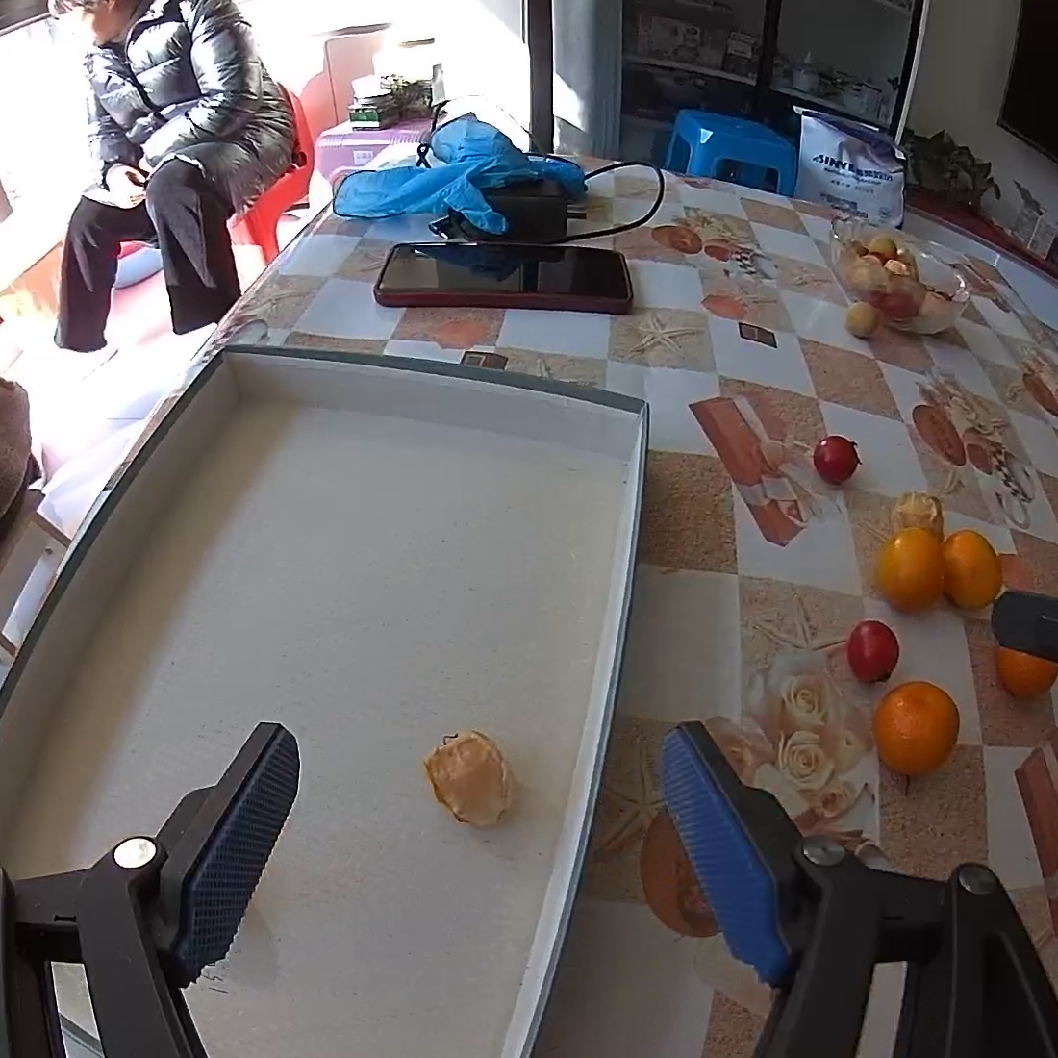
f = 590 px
Suppose the picture is drawn on a screen starting at its top row. Which shows up first, the phone or the husked tan fruit at 469,777?
the phone
Which wording, farther from or closer to, turns 'the phone is ___ the lens than the husked tan fruit at 469,777' into an incorrect statement?
closer to
